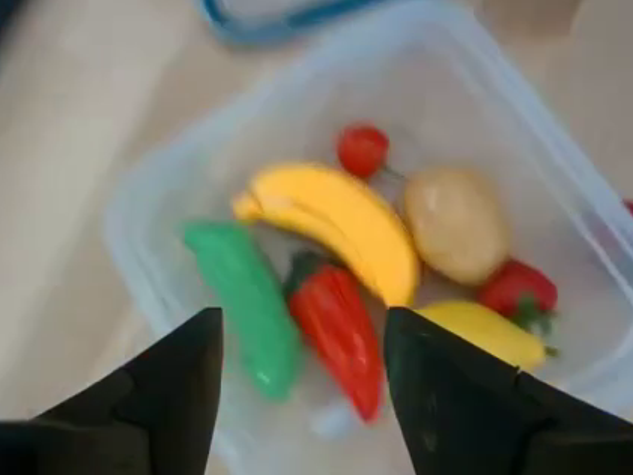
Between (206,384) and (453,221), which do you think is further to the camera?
(453,221)

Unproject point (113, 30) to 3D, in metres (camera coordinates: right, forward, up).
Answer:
(-0.116, 0.268, 0.118)

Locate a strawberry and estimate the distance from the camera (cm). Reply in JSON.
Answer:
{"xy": [520, 287], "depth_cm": 21.4}

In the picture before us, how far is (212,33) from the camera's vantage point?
0.266 meters

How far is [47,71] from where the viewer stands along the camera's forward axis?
264mm

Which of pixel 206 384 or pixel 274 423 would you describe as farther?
pixel 274 423

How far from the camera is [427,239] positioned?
0.719ft

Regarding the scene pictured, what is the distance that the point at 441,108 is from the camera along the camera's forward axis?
25.7 centimetres

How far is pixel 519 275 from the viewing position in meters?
0.217

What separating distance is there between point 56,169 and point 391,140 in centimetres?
18.1

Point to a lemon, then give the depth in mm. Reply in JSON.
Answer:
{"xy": [481, 331], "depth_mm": 204}

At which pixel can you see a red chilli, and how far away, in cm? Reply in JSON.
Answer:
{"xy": [339, 334], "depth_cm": 21.7}

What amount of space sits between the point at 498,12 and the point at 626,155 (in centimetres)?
9.6

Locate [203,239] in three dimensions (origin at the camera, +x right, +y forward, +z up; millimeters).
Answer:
(-53, 223, -1)

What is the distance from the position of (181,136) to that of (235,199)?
47 millimetres

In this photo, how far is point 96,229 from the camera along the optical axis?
25.0 centimetres

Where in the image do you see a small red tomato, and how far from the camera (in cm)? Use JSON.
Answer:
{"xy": [364, 148], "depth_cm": 23.7}

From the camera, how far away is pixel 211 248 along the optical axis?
222 millimetres

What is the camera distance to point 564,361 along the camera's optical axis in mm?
240

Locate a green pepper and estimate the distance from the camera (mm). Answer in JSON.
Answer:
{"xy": [245, 301], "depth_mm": 219}

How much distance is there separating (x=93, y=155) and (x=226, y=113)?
77mm

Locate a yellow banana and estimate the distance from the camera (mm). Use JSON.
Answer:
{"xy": [339, 221], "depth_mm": 219}
